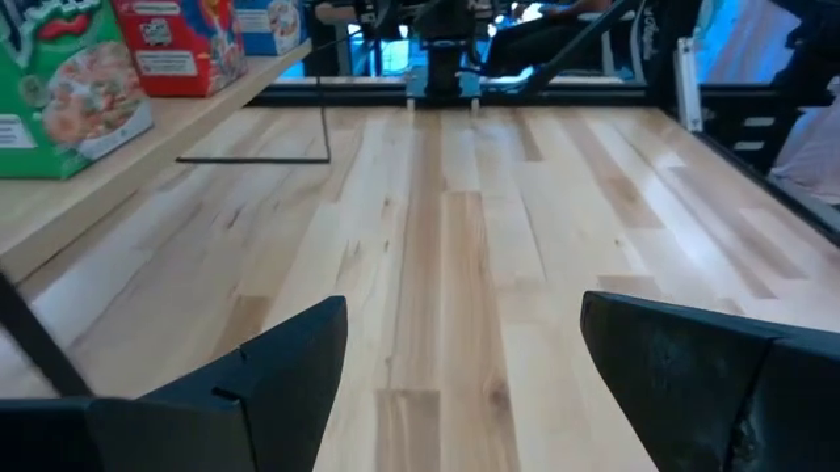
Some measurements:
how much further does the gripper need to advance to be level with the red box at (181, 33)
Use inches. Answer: 7.7 in
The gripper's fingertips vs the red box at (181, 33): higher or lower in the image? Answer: lower
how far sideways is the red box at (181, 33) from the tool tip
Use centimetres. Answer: left by 16.3 cm
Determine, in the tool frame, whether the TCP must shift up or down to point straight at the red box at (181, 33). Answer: up
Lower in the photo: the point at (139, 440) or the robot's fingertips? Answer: the point at (139, 440)
